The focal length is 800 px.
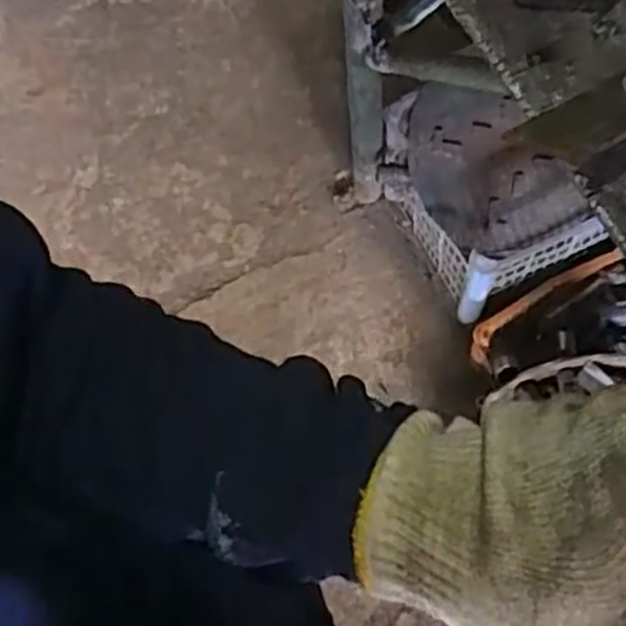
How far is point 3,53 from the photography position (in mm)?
1625

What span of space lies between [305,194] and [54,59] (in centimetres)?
61.0

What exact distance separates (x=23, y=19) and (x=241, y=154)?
1.839ft

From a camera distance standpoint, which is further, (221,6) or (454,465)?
(221,6)

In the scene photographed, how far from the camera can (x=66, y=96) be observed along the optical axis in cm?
155.3

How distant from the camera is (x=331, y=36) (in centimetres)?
159.9

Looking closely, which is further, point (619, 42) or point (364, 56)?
point (364, 56)

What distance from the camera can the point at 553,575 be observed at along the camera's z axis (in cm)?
25.4

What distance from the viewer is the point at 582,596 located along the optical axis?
0.832 feet

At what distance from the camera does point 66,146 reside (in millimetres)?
1506

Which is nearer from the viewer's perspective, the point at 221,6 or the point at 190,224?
the point at 190,224

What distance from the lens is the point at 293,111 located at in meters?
1.53

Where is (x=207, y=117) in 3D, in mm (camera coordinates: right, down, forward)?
(-194, -369, 1500)

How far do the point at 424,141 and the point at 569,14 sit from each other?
2.310ft

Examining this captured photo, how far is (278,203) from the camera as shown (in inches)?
57.80

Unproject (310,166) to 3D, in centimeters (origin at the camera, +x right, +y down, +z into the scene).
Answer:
(-0.3, -27.3, 146.3)

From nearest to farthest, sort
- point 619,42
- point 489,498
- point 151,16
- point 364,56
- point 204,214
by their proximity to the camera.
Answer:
point 489,498 < point 619,42 < point 364,56 < point 204,214 < point 151,16

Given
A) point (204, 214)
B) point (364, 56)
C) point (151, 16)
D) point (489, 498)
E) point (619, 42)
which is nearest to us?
point (489, 498)

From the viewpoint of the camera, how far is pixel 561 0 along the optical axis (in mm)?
471

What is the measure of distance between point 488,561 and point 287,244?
3.849 feet

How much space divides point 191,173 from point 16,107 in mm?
405

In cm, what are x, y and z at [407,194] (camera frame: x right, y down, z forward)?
(15.0, -18.8, 124.1)

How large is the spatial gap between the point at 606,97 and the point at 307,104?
1.18 m
